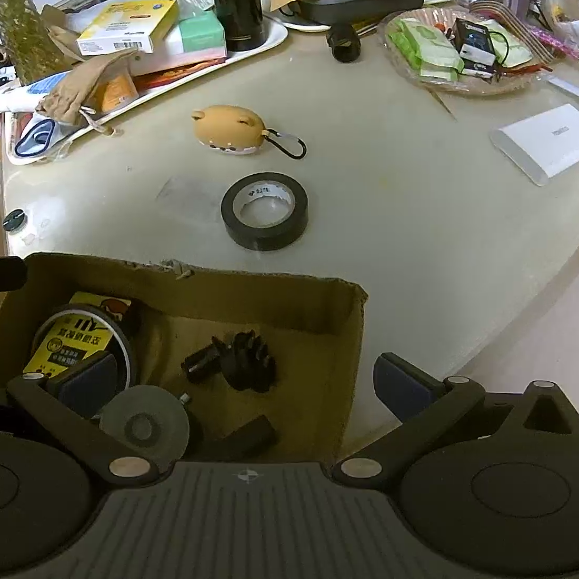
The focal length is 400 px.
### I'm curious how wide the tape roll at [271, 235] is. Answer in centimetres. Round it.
7 cm.

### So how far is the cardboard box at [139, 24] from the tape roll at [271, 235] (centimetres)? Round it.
34 cm.

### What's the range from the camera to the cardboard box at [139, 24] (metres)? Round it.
0.42 m.

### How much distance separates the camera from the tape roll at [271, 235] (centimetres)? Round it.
31 cm.

